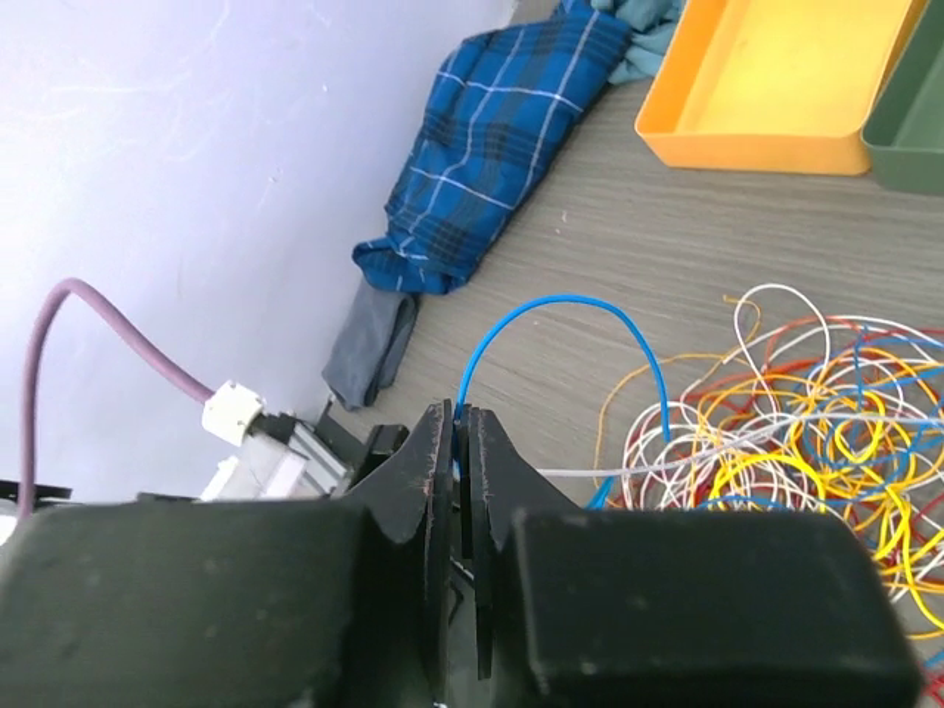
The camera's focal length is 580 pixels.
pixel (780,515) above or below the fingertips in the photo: below
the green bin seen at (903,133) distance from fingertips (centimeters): 45
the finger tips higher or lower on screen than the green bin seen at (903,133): lower
